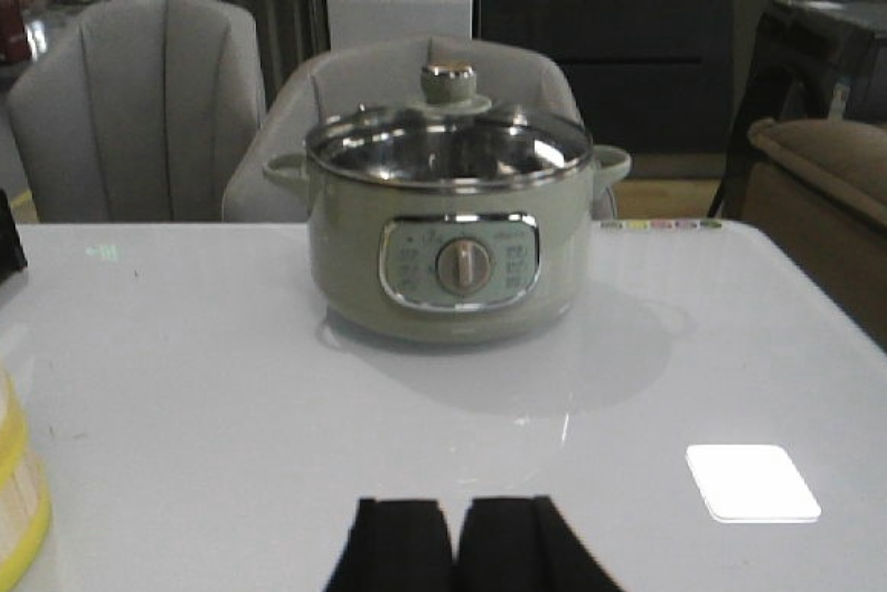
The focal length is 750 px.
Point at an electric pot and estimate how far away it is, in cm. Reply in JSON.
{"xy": [449, 200], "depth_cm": 53.4}
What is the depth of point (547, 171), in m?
0.555
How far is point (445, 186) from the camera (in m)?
0.531
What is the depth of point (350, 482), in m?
0.471
